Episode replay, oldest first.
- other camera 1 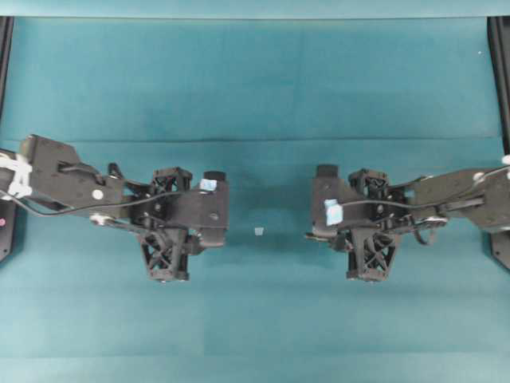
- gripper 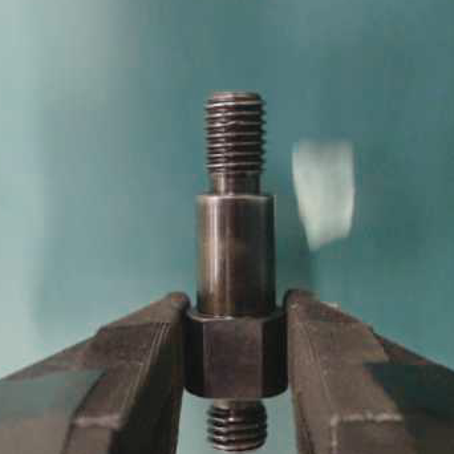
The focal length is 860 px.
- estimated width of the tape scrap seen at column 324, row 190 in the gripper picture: 1.2 centimetres
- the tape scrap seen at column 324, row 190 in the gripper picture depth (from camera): 17.9 centimetres
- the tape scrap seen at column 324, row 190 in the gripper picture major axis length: 2.1 centimetres
